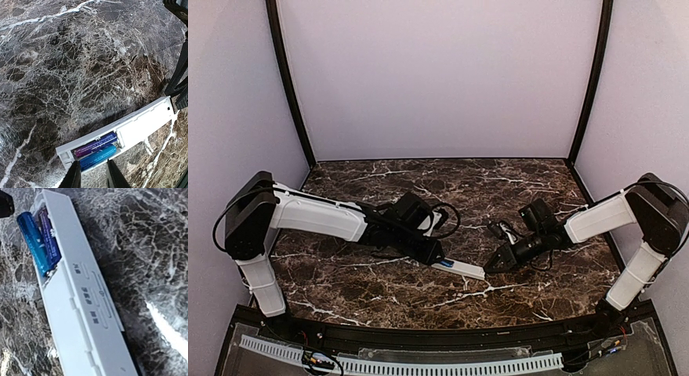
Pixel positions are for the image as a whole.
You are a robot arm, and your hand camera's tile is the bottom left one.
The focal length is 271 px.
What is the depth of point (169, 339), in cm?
10.7
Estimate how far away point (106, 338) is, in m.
0.113
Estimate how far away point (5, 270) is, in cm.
25.3
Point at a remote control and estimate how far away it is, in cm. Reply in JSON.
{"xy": [92, 351], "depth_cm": 10.9}
